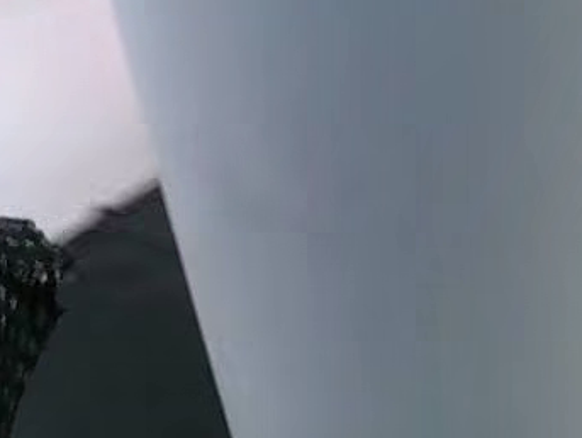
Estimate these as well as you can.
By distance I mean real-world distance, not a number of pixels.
(1) Distance, the spot at pixel (284, 89) to the spot at pixel (506, 204)?
Solution: 1.7 cm
(2) How far is the spot at pixel (404, 94) from where the picture was taken?
Solution: 4.6 cm
(3) How much distance separates the camera from the spot at pixel (550, 184)?
Solution: 5.0 cm
(4) If you stretched a string from the spot at pixel (450, 87) straight to the spot at pixel (404, 94), how long would it be?
Solution: 0.3 cm
(5) distance camera the spot at pixel (554, 60)
Solution: 4.7 cm
(6) what is distance of the spot at pixel (284, 89) to the camera
Solution: 4.7 cm
(7) For this image, is the spot at pixel (450, 87) less than 2 cm away from the camera? Write 1 for yes and 0 for no.
Solution: 0
